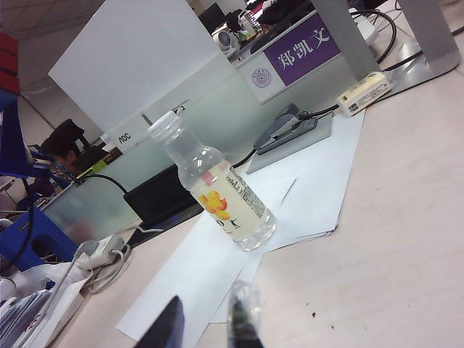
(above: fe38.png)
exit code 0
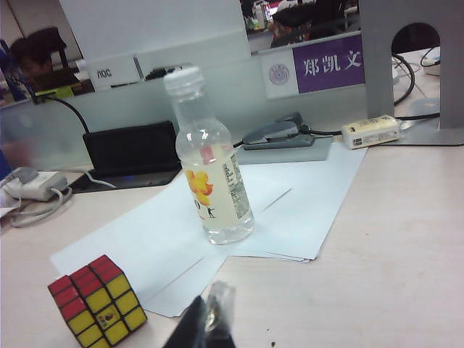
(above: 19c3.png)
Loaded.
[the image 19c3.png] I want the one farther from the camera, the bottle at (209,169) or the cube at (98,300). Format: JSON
{"result": "bottle"}
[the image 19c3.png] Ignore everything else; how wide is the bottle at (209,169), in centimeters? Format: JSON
{"result_cm": 5.9}
